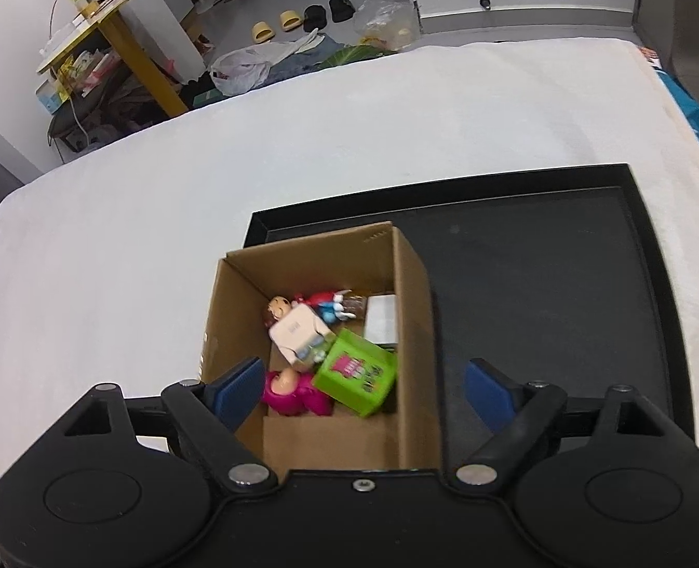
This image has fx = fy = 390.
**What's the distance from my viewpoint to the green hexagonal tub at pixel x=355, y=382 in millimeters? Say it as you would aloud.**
two hundred seventy-four millimetres

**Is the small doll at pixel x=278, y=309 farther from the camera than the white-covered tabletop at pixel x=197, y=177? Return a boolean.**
false

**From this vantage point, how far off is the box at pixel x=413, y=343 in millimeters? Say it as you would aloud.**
two hundred sixty millimetres

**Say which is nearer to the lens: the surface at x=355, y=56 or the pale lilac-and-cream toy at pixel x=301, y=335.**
the pale lilac-and-cream toy at pixel x=301, y=335

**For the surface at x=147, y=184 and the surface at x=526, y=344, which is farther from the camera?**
the surface at x=147, y=184

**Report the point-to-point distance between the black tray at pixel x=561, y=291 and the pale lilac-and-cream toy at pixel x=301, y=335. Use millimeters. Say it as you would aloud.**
two hundred thirty-two millimetres

